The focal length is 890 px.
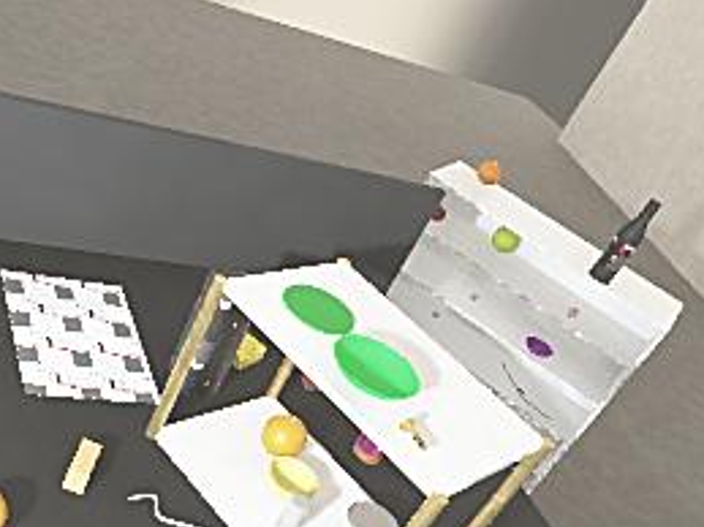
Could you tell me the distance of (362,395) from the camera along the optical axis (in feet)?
3.48

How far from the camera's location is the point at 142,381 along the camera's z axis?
1344mm

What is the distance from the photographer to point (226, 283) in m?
1.13

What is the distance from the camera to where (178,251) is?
167.0 cm

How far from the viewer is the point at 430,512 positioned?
96.0cm

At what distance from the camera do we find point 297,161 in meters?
1.67

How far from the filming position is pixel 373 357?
1.13 meters

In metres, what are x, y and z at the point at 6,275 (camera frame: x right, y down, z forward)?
(-0.564, 0.016, 1.409)

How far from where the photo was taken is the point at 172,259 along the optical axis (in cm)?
167.6

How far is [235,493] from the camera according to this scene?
1.22 metres
